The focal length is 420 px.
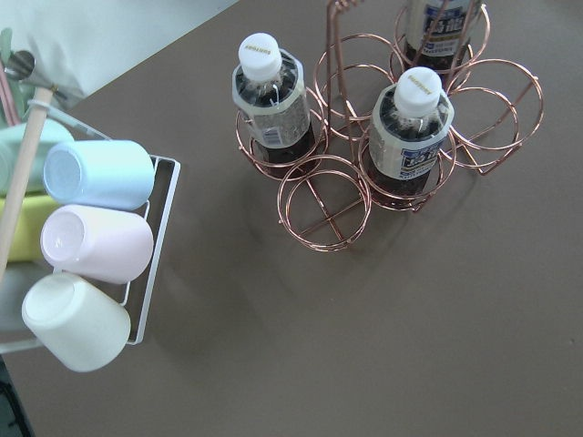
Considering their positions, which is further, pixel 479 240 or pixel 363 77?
pixel 363 77

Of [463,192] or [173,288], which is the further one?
[173,288]

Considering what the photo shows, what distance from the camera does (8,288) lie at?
36.4 centimetres

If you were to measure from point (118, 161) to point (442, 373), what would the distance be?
1.310 feet

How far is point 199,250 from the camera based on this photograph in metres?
0.516

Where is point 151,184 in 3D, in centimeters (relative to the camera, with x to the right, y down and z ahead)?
(-14.4, -3.8, 43.5)

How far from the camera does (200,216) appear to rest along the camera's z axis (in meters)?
0.522

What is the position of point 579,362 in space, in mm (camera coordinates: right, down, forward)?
(302, 149, 441)

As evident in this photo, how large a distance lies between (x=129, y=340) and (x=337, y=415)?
10.20 inches

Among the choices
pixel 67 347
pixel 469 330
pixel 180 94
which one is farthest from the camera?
pixel 180 94

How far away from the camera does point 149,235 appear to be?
16.65 inches

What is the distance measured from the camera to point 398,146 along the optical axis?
0.327m

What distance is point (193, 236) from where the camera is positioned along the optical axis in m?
0.520

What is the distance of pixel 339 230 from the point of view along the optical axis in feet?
1.623

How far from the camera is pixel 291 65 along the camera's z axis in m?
0.344

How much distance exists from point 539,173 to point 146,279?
1.557 ft

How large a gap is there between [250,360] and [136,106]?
354 millimetres

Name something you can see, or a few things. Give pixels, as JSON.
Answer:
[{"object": "copper wire basket", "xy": [325, 203]}]
